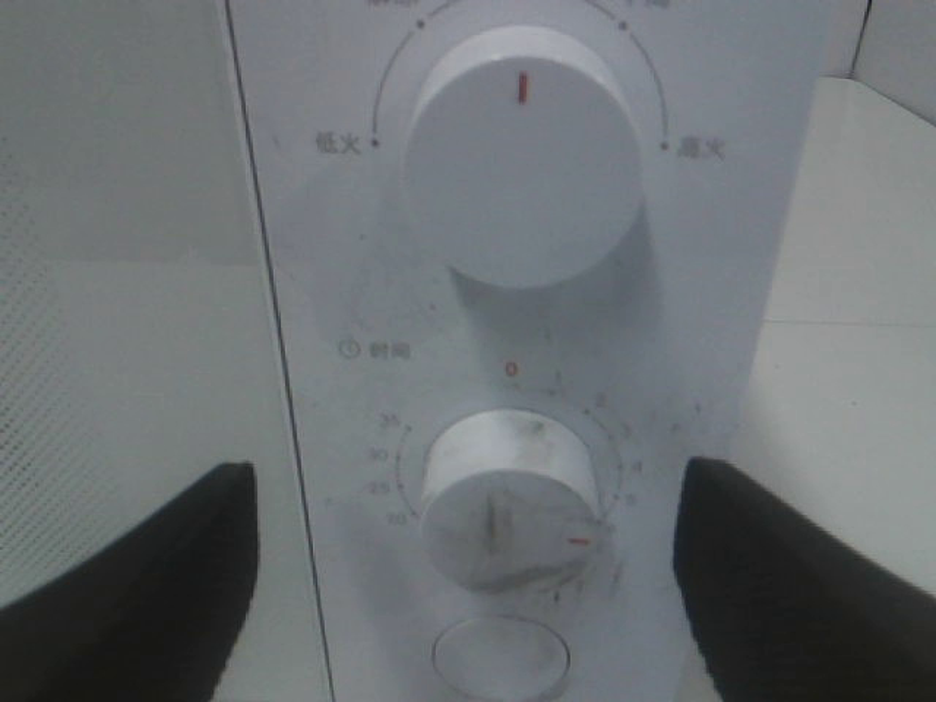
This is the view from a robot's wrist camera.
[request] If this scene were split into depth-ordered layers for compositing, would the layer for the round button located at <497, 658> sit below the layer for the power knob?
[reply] Yes
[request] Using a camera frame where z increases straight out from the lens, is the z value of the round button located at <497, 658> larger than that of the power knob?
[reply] Yes
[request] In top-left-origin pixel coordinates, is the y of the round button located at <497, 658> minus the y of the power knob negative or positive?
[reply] Positive
